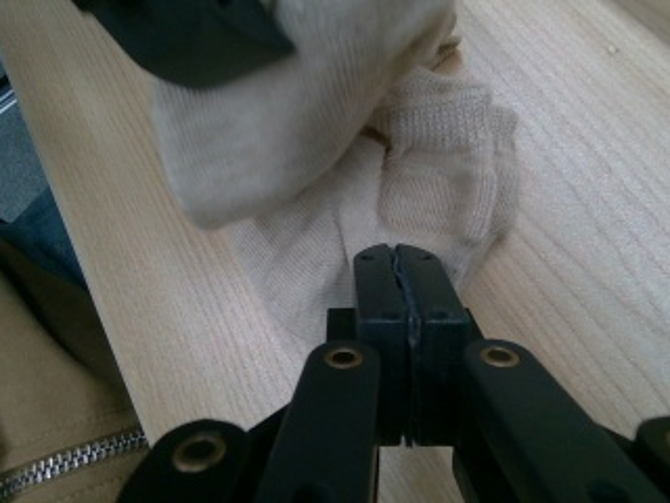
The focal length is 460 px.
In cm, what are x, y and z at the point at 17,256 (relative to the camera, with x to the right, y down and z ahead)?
(-17.1, 0.3, 25.1)

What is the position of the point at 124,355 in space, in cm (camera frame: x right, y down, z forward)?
(-6.0, 3.0, 13.3)

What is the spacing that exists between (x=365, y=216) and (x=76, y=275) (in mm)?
200

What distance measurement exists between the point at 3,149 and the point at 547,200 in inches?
54.72

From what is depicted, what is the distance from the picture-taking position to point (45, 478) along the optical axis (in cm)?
15.5

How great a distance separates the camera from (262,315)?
0.406 ft

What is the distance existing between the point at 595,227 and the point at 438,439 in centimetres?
6.8

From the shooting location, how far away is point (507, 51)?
125mm

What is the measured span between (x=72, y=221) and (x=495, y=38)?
0.472 ft

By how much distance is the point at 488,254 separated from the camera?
108mm

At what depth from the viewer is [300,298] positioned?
110 mm

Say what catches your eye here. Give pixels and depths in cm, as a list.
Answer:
- sock (434,147): 10.7 cm

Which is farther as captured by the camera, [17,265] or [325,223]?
[17,265]

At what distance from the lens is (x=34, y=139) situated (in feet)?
0.556

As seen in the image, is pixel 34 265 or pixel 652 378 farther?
pixel 34 265

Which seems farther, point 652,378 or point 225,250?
point 225,250

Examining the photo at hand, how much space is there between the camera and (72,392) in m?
0.173

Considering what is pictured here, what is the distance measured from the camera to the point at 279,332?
4.74 inches
